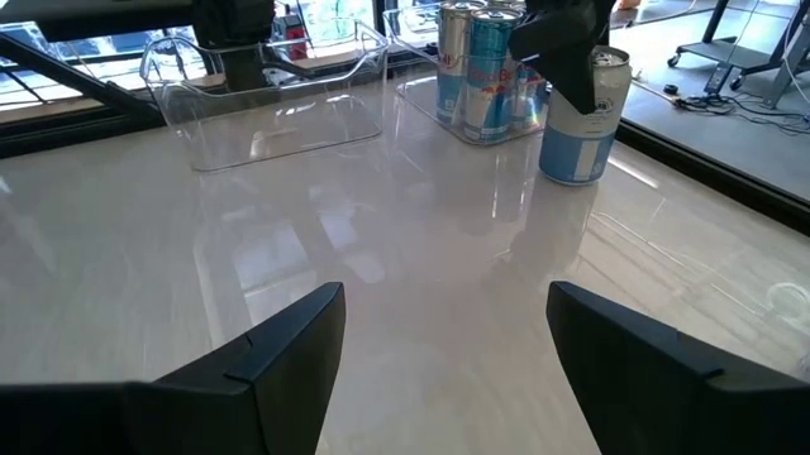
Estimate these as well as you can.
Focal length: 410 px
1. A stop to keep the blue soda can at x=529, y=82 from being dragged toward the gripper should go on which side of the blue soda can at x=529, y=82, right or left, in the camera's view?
left
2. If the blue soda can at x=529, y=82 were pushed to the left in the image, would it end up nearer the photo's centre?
yes
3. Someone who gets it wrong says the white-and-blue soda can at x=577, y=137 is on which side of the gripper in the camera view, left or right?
left
